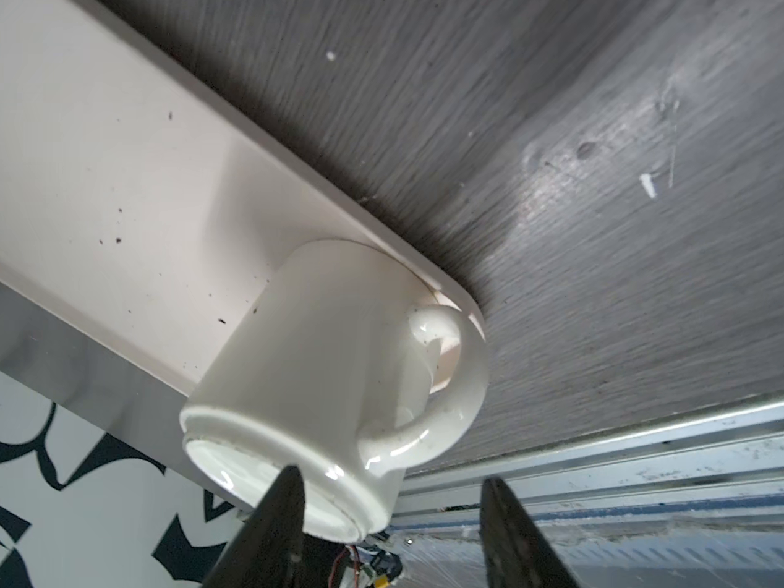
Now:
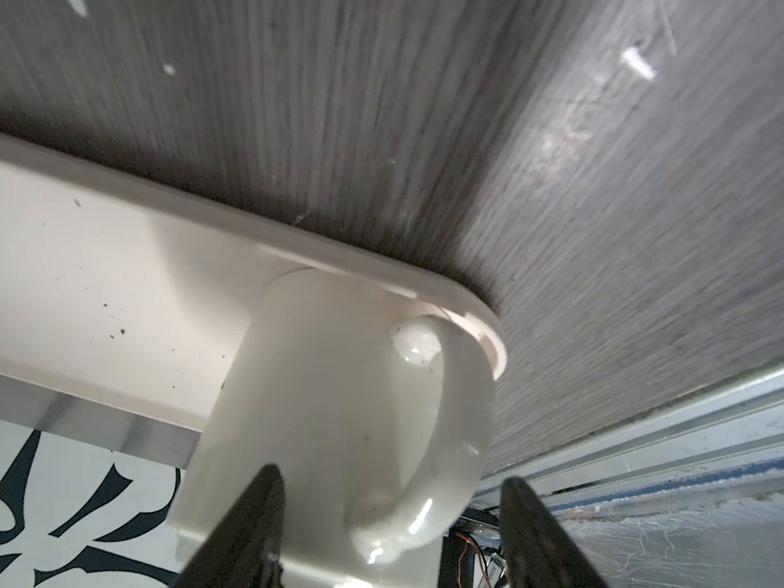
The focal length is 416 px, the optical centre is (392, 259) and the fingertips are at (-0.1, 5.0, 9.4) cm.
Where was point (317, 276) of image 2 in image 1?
[358, 248]
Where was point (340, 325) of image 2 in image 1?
[367, 293]
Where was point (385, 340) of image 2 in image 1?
[402, 316]
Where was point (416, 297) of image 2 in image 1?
[439, 290]
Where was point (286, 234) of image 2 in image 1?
[355, 206]
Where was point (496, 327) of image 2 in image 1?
[484, 335]
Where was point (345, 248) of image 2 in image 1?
[393, 234]
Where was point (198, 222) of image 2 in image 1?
[289, 168]
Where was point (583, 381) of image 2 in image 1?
[519, 404]
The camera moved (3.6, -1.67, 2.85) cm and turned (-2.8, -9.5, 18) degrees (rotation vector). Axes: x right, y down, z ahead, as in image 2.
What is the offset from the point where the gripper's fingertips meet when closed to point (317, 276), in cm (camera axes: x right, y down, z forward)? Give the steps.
In image 1: (358, 248)
Lens distortion: small
Corrected for the turn = (358, 248) rotated by (2.8, 9.5, -18) degrees = (421, 228)
Parallax in x = 421 - 317 = 104 px
Pixels from centre = 421 - 392 = 29 px
Depth = (focal length · move right - pixels from centre · move ahead) / parallax = (416 · 3.6 - 29 · 2.85) / 104 = (1497.6 - 82.65) / 104 = 1414.95 / 104 = 13.6 cm
Right of the camera = (x - centre x) · depth / focal length = (317 - 392) · 13.6 / 416 = -2.5 cm
Down from the camera = (y - centre y) · depth / focal length = (276 - 259) · 13.6 / 416 = 0.6 cm
From the fingertips = (right, down, depth) - fingertips = (-2.5, 0.6, 13.6) - (-0.1, 5.0, 9.4) = (-2.4, -4.4, 4.2) cm
Would the fingertips close on that exact spot? no
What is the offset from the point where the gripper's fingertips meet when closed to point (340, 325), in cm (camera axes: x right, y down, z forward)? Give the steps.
In image 1: (367, 293)
Lens distortion: small
Corrected for the turn = (367, 293) rotated by (2.8, 9.5, -18) degrees = (444, 268)
Parallax in x = 444 - 340 = 104 px
Pixels from centre = 444 - 392 = 52 px
Depth = (focal length · move right - pixels from centre · move ahead) / parallax = (416 · 3.6 - 52 · 2.85) / 104 = (1497.6 - 148.2) / 104 = 1349.4 / 104 = 13.0 cm
Right of the camera ≈ -1.6 cm
Down from the camera ≈ 1.9 cm
From the fingertips = (right, down, depth) - fingertips = (-1.6, 1.9, 13.0) - (-0.1, 5.0, 9.4) = (-1.5, -3.1, 3.6) cm
Would the fingertips close on that exact spot? no
